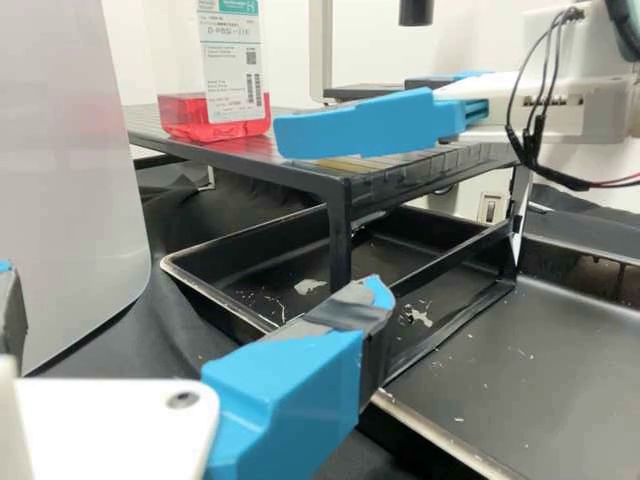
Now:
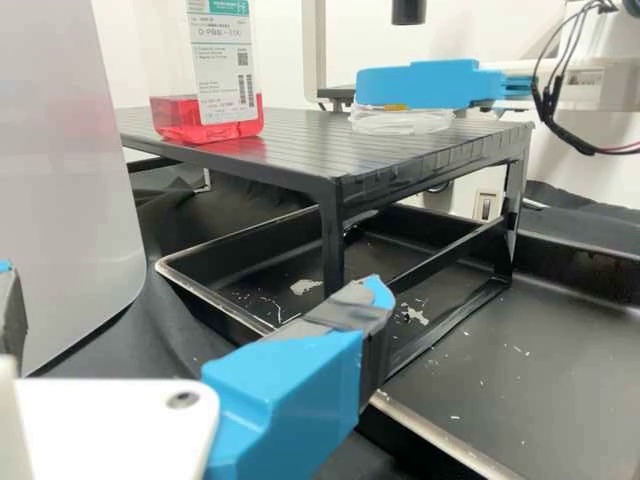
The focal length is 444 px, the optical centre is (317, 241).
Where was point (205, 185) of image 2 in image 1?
[209, 183]
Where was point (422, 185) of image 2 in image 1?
[429, 187]
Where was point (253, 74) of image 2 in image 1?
[261, 73]
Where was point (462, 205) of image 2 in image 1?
[467, 207]
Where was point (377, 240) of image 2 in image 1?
[384, 241]
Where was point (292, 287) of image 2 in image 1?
[296, 287]
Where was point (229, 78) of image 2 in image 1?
[237, 77]
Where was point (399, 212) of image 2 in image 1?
[406, 213]
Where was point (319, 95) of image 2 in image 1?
[325, 95]
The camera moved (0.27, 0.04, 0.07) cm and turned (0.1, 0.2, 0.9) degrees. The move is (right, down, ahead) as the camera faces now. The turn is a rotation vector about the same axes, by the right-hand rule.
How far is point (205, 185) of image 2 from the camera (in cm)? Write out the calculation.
Match in image 1: (209, 183)
Lens distortion: small
With the camera's turn undone = (209, 183) rotated by (-0.1, -0.2, -0.9) degrees = (206, 185)
Parallax in x = 206 - 205 = 1 px, too small to triangulate
Estimated depth ≈ 82.0 cm
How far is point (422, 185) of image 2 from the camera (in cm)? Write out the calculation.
Match in image 1: (429, 187)
Lens distortion: small
With the camera's turn undone = (429, 187) rotated by (-0.1, -0.2, -0.9) degrees = (426, 186)
Parallax in x = 426 - 422 = 4 px, too small to triangulate
Estimated depth ≈ 27.9 cm
